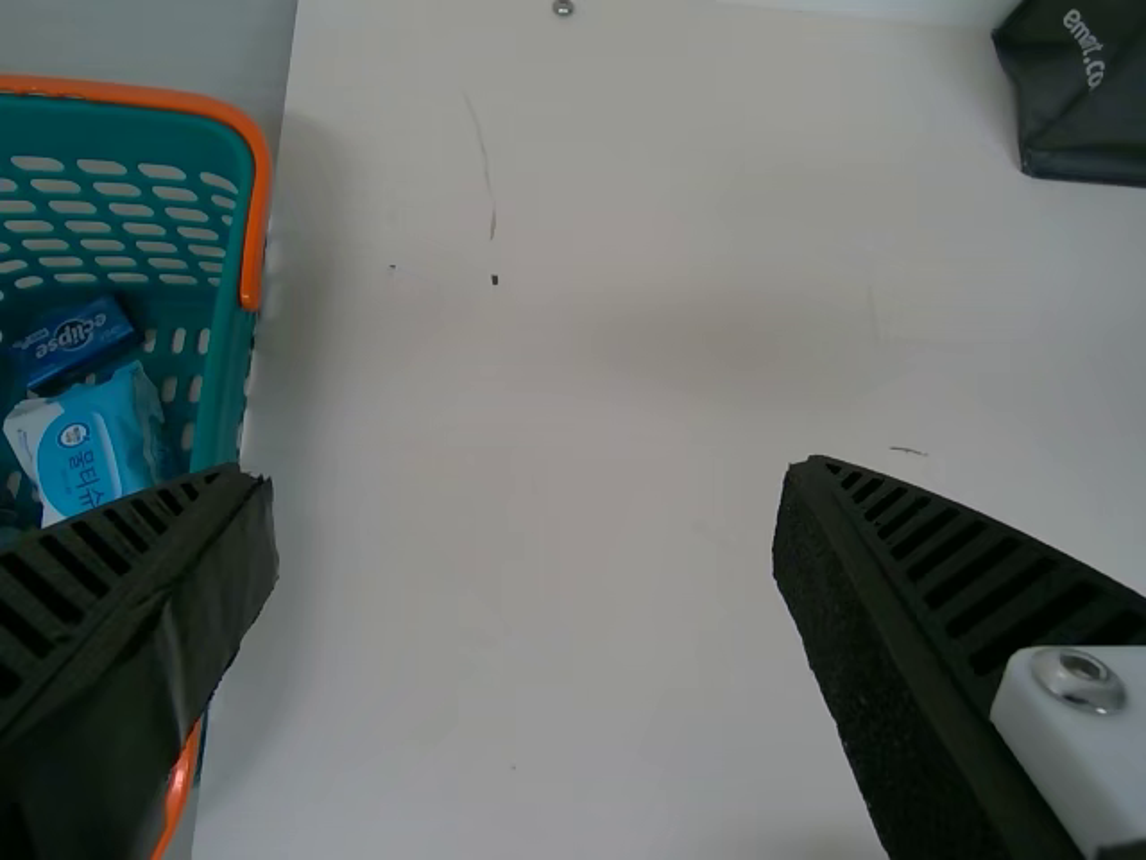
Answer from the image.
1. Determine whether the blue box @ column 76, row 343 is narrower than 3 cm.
No
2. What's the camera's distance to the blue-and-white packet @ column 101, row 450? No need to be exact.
Around 43 cm
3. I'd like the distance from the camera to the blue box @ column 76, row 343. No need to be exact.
Around 48 cm
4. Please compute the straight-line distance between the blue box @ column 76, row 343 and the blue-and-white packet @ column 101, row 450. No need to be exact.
Around 10 cm
